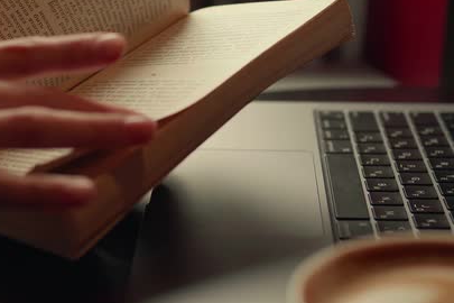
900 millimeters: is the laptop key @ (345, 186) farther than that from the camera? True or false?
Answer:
false
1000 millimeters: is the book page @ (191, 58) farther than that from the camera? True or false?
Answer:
false
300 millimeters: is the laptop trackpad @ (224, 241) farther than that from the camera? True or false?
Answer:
true
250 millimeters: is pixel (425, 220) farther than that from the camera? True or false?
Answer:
true
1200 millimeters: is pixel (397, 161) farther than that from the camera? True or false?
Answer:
false
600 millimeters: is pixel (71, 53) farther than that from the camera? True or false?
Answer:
false
